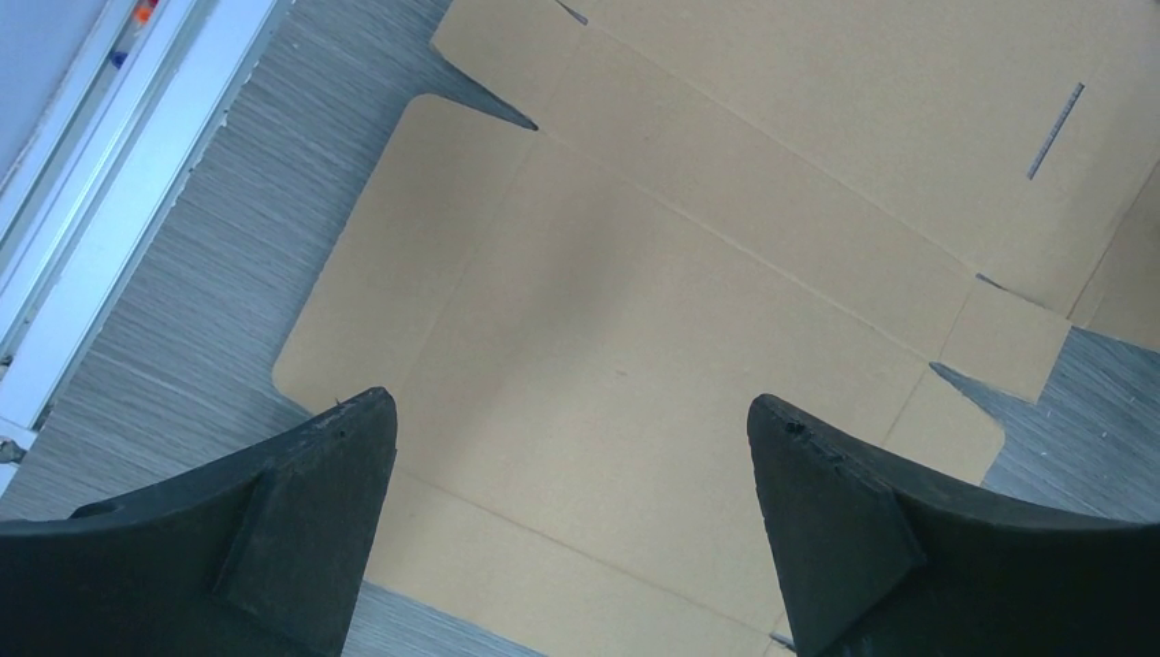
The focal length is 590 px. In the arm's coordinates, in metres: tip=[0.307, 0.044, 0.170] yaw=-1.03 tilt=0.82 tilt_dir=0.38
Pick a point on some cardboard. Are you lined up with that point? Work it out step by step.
Cardboard: pixel (662, 259)
Spot straight below the gripper: (524, 347)
Gap right in the image ~ 0.071 m
Gap up in the image ~ 0.045 m
Image right, in the arm's axes = (cos(yaw), sin(yaw)) = (cos(-1.03), sin(-1.03)) = (0.515, -0.857)
Image up, in the arm's axes = (-sin(yaw), cos(yaw)) = (0.857, 0.515)
Move = gap right * image right + gap up * image up = 0.071 * (0.515, -0.857) + 0.045 * (0.857, 0.515) = (0.075, -0.038) m
Target = tip + move = (0.307, 0.044) + (0.075, -0.038) = (0.382, 0.006) m
Distance to move = sqrt(0.075**2 + (-0.038)**2) = 0.084 m
Lined up (within 0.02 m)? 0.084 >= 0.02, so no
